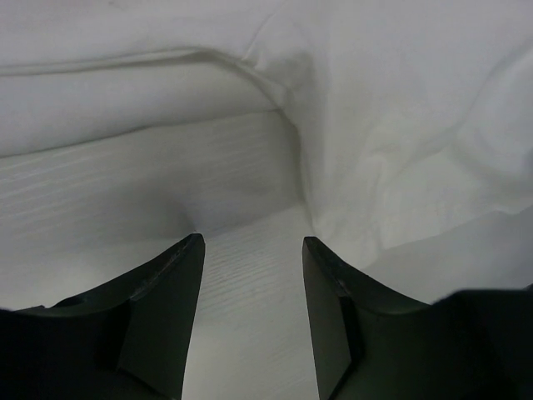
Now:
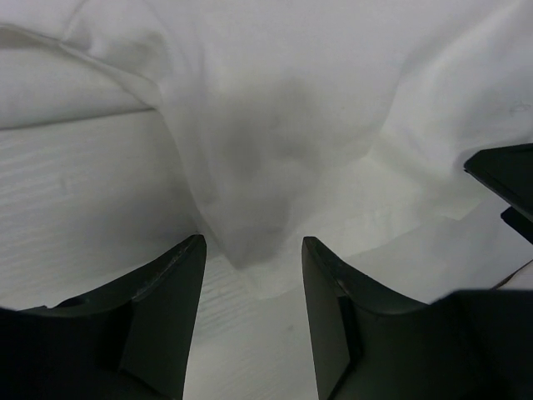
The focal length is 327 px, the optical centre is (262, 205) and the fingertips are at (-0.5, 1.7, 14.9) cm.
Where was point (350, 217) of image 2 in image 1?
[417, 207]
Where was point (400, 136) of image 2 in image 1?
[474, 135]
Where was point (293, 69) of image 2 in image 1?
[395, 78]
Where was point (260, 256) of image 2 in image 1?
[344, 237]
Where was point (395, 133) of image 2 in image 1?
[469, 133]
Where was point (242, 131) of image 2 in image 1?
[347, 130]
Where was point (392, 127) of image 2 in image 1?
[468, 127]
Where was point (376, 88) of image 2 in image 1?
[459, 94]
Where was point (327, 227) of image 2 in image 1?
[396, 215]
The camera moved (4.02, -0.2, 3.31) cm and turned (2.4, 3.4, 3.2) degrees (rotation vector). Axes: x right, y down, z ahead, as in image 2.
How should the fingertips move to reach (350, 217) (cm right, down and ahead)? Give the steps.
Match in image 1: (417, 207)
Lens distortion: small
With the camera's turn undone = (417, 207) rotated by (-2.4, -3.4, -3.2) degrees = (394, 213)
Disparity in x = 394 - 350 = 44 px
Pixels from centre = 394 - 262 = 132 px
Depth = (focal length * move right - pixels from centre * move ahead) / disparity = (327 * 4.02 - 132 * 3.31) / 44 = (1314.54 - 436.92) / 44 = 877.62 / 44 = 19.9 cm
Right of the camera = (x - centre x) * depth / focal length = (350 - 262) * 19.9 / 327 = 5.4 cm
Down from the camera = (y - centre y) * depth / focal length = (217 - 205) * 19.9 / 327 = 0.7 cm
Offset = (right, down, depth) - fingertips = (5.4, 0.7, 19.9) - (-0.5, 1.7, 14.9) = (5.9, -1.0, 5.0) cm
If I closed now, would that point be between the fingertips? no
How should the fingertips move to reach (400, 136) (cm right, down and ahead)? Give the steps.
Match in image 1: (474, 135)
Lens distortion: small
With the camera's turn undone = (474, 135) rotated by (-2.4, -3.4, -3.2) degrees = (442, 141)
Disparity in x = 442 - 400 = 42 px
Pixels from centre = 442 - 262 = 180 px
Depth = (focal length * move right - pixels from centre * move ahead) / disparity = (327 * 4.02 - 180 * 3.31) / 42 = (1314.54 - 595.8) / 42 = 718.74 / 42 = 17.1 cm
Right of the camera = (x - centre x) * depth / focal length = (400 - 262) * 17.1 / 327 = 7.2 cm
Down from the camera = (y - centre y) * depth / focal length = (136 - 205) * 17.1 / 327 = -3.6 cm
Offset = (right, down, depth) - fingertips = (7.2, -3.6, 17.1) - (-0.5, 1.7, 14.9) = (7.7, -5.3, 2.2) cm
If I closed now, would that point be between the fingertips? no
